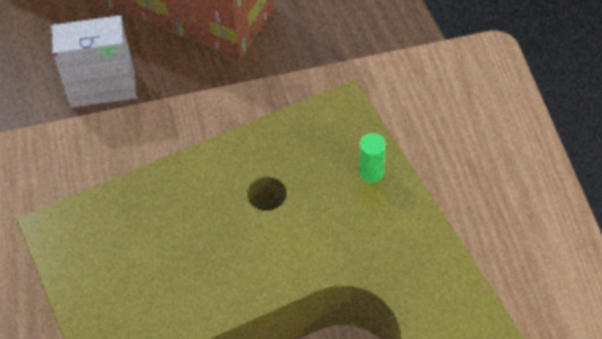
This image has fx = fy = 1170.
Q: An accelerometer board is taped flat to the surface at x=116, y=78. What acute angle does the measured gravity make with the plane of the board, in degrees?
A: 0
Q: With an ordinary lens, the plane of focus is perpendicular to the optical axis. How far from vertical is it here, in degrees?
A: 58
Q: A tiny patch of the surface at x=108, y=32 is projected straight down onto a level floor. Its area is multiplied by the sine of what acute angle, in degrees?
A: 90
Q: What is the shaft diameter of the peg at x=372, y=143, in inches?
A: 0.5
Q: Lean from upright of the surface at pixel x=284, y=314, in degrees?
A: 1
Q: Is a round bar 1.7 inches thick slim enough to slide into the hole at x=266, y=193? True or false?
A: False
